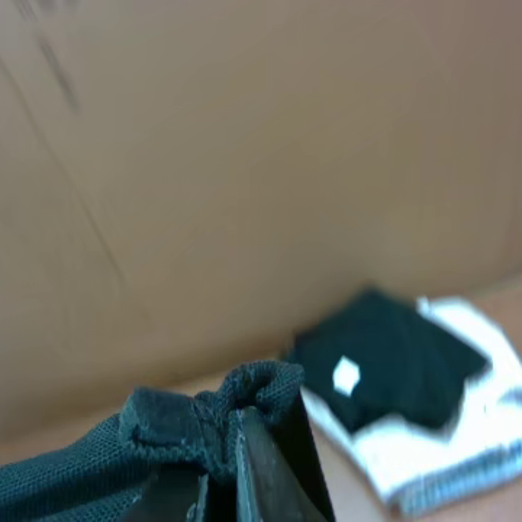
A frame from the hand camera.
The cloth seen at <376, 347> sits 64.4cm from the camera.
The width of the cloth seen at <376, 347> is 22.6cm.
